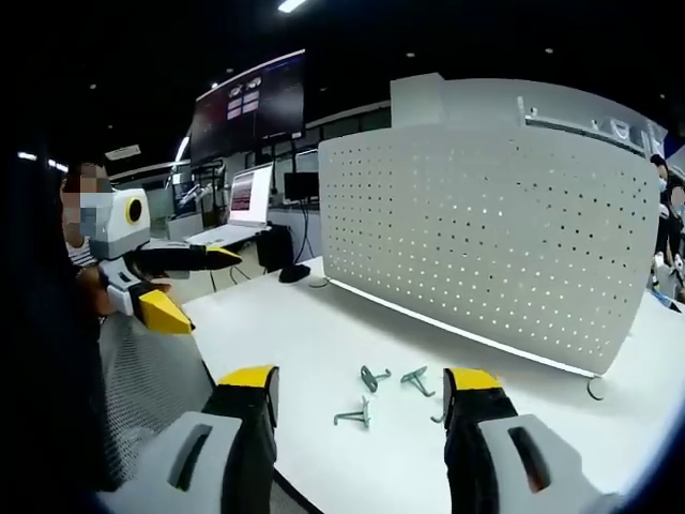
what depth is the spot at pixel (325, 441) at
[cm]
approximately 19.8 cm
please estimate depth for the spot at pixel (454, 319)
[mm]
approximately 384 mm
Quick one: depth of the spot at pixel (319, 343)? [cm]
approximately 37.6 cm
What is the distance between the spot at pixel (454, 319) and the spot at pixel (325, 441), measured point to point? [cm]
approximately 30.3 cm
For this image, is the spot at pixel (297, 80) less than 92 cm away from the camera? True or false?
true
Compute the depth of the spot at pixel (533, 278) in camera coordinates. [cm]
approximately 26.8 cm
